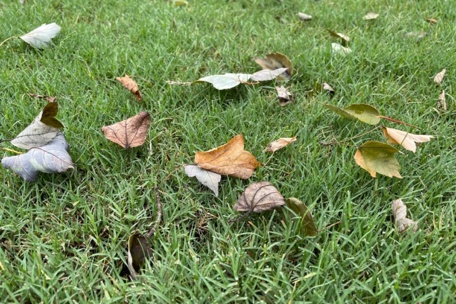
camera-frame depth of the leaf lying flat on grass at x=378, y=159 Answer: Roughly 0.553 m from the viewpoint.
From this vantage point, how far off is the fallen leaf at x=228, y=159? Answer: Close to 0.557 m.
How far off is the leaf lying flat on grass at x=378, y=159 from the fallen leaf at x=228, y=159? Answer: The distance is about 0.155 m.
